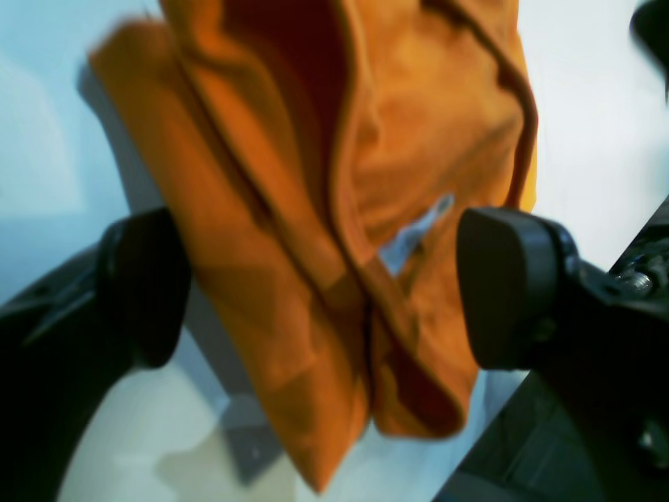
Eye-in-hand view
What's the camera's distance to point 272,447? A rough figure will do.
13 centimetres.

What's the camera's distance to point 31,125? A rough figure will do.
9 centimetres.

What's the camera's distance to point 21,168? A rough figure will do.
9 centimetres.

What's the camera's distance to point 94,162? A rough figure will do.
9 centimetres.

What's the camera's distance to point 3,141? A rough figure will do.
8 centimetres.

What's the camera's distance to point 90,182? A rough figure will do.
9 centimetres.

